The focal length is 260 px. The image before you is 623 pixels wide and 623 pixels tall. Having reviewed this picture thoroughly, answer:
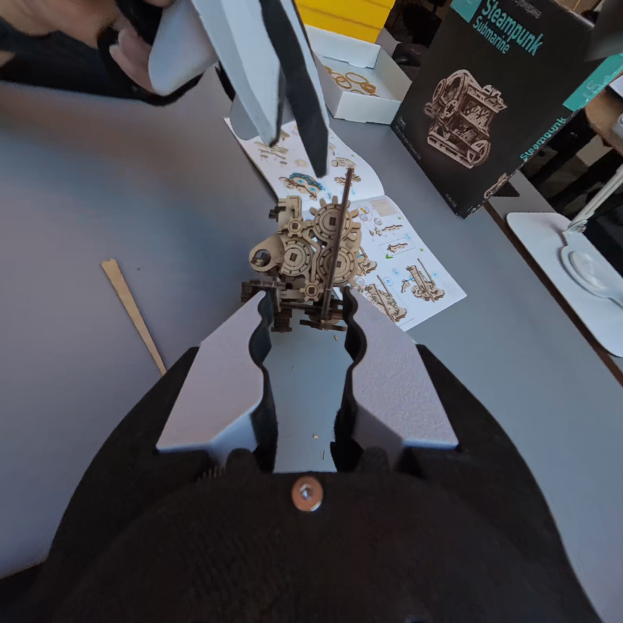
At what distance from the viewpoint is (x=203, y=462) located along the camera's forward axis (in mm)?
60

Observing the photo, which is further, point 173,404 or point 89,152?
point 89,152

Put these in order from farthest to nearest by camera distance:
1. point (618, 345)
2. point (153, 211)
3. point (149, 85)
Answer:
point (618, 345)
point (153, 211)
point (149, 85)

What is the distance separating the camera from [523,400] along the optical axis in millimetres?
235

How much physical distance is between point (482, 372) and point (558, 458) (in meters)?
0.086

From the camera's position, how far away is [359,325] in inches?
4.02

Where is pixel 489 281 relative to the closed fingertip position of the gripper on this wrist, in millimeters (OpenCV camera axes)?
(207, -22, 149)

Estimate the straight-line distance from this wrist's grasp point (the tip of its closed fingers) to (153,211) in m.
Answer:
0.158

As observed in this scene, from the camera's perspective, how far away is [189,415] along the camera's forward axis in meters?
0.069

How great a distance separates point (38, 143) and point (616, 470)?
559 millimetres

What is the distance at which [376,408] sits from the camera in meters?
0.070

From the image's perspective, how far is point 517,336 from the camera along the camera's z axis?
273 mm

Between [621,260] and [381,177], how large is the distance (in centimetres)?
114.7

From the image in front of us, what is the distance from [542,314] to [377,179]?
249 mm

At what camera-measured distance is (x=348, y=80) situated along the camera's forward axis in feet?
1.444

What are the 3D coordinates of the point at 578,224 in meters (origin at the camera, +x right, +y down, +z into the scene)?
(0.389, -0.127, 0.381)

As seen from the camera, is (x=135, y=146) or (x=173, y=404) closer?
(x=173, y=404)

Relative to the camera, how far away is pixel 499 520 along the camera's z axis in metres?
0.050

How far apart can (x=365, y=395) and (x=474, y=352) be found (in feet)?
0.723

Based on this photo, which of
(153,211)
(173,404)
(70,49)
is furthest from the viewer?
(70,49)

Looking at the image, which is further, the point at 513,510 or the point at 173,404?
the point at 173,404

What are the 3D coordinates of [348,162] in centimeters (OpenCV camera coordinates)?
(4.4, -18.2, 31.8)

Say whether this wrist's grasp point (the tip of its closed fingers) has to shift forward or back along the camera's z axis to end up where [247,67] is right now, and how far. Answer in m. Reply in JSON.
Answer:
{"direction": "back", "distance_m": 0.061}

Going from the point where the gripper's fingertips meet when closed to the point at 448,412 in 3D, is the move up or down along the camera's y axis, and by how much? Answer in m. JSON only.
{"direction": "down", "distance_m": 0.040}

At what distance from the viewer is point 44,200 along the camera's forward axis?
19.3 cm

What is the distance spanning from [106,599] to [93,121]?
341 mm

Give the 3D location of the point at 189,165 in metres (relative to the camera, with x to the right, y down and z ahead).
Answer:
(-0.116, -0.139, 0.250)
